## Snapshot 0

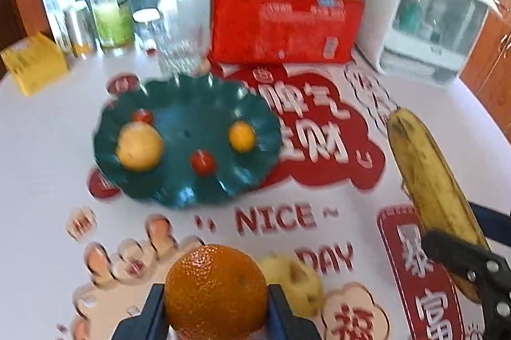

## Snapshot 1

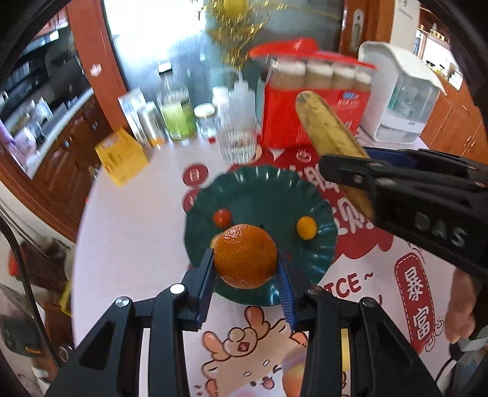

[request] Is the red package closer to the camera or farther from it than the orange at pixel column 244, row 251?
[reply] farther
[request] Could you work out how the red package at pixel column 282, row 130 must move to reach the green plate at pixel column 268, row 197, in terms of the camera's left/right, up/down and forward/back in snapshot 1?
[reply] 3.5 centimeters left, 13.9 centimeters down, 2.6 centimeters back
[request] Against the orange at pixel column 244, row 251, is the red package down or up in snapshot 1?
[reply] up
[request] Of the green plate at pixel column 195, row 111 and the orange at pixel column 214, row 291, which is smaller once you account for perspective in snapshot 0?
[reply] the orange
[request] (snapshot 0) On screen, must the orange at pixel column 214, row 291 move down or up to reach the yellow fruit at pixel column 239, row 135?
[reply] up
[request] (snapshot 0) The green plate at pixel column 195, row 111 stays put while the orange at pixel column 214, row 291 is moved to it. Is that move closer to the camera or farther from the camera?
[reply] farther
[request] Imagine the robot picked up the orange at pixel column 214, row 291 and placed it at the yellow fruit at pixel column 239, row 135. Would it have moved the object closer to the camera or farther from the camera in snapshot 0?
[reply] farther
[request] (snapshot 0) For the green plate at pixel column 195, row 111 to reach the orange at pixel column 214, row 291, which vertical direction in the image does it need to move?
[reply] down
